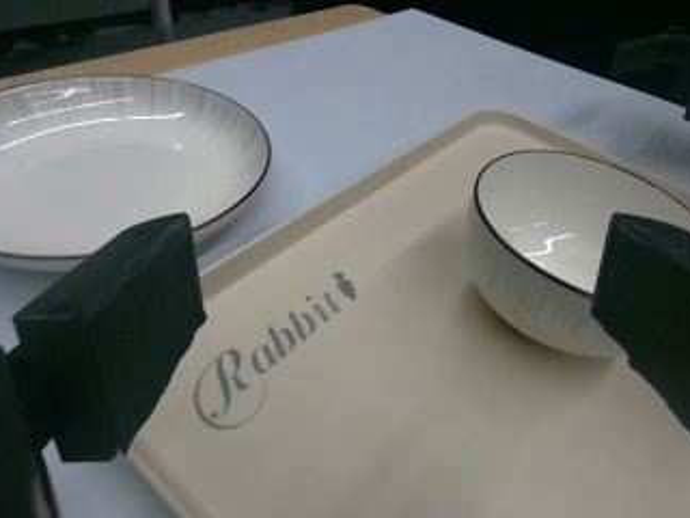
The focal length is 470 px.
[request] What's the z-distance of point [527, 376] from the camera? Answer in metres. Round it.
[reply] 0.22
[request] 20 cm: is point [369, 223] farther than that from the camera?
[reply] Yes.
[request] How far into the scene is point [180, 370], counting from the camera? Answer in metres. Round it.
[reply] 0.20
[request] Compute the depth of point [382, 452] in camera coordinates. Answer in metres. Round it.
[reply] 0.19
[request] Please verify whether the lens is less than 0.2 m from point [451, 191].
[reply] No.
